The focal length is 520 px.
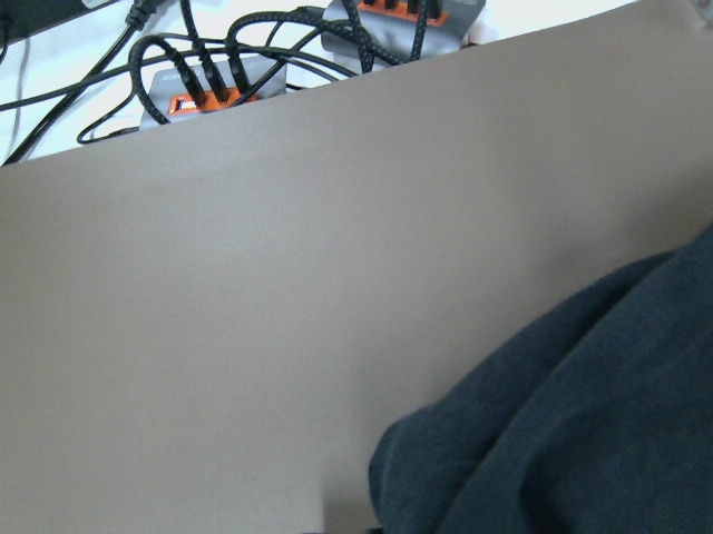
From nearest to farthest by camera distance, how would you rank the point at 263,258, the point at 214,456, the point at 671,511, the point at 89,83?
the point at 671,511
the point at 214,456
the point at 263,258
the point at 89,83

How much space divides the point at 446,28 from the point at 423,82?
3.3 cm

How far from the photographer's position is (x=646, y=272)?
0.182 m

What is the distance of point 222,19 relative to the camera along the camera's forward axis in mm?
332

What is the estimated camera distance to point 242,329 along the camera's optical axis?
22.2 centimetres

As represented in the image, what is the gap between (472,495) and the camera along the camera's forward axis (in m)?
0.168

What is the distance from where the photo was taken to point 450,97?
242 mm

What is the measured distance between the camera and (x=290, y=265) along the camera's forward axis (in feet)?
0.749

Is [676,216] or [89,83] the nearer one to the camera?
[676,216]

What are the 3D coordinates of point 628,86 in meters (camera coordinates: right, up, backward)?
(0.120, 0.082, -0.229)

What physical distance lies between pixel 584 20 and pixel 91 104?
0.311 meters

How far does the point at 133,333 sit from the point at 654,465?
21.1 cm

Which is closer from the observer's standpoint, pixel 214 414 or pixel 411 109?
pixel 214 414

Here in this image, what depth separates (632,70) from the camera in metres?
0.231

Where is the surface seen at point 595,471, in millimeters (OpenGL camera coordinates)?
(81, -68, -175)

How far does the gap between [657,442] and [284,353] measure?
14.0 cm

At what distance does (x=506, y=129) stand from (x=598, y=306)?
0.093 metres

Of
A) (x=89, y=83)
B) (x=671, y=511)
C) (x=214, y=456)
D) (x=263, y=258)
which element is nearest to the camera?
(x=671, y=511)

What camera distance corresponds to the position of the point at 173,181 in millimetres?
253

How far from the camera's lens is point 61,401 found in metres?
0.224

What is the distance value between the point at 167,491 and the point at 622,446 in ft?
0.555

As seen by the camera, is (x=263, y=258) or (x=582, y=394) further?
(x=263, y=258)

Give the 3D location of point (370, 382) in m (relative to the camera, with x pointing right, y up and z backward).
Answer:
(0.005, -0.045, -0.206)
